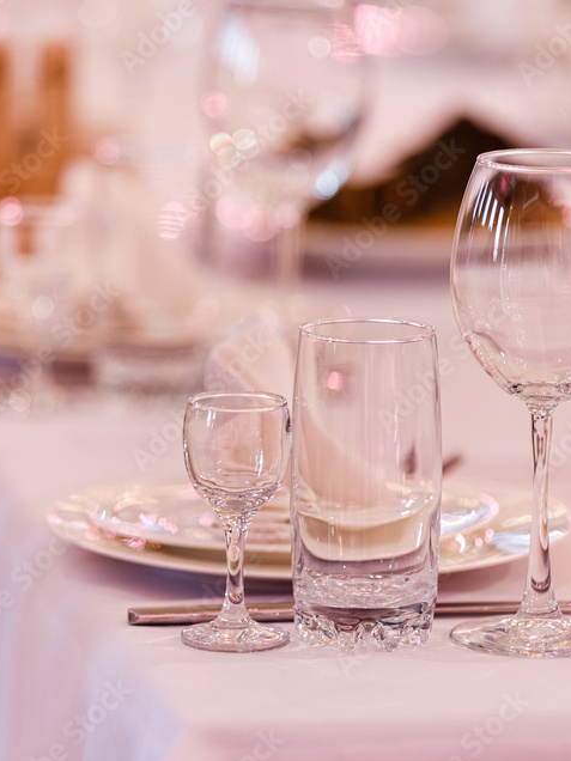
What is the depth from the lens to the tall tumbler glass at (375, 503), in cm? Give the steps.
Edge pixels: (364, 319), (364, 641)
Actual span across the line of sight ≈ 13.9 cm
Span in pixels = 641 - 319 = 322 px
Focal length ≈ 4000 px
Depth = focal length · actual span / span in pixels = 4000 · 13.9 / 322 = 172.7 cm
